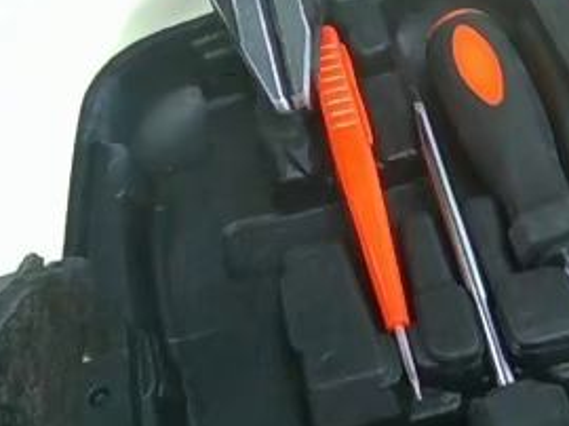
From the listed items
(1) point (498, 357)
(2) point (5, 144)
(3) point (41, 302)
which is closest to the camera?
(3) point (41, 302)

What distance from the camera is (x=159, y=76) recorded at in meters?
0.27

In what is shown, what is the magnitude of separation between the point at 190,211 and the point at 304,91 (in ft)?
0.18

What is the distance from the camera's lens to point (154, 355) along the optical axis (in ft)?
0.68

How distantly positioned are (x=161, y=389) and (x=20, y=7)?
0.728ft

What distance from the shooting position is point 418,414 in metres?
0.19

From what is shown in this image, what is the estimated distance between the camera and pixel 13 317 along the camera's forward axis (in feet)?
0.25

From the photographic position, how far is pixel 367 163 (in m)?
0.22

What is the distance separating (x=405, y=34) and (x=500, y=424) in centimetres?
13.5

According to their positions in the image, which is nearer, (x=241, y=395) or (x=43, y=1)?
(x=241, y=395)

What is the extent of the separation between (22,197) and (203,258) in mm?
84

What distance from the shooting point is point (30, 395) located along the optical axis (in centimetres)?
7.9

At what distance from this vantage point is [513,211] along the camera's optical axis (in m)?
0.21

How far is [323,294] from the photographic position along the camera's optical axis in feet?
0.68

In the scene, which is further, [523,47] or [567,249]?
[523,47]

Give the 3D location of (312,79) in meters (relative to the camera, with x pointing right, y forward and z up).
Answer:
(0.008, 0.223, 0.036)

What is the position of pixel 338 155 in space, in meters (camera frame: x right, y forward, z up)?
(0.015, 0.226, 0.016)

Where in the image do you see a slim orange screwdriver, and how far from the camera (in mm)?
(359, 159), 222 mm
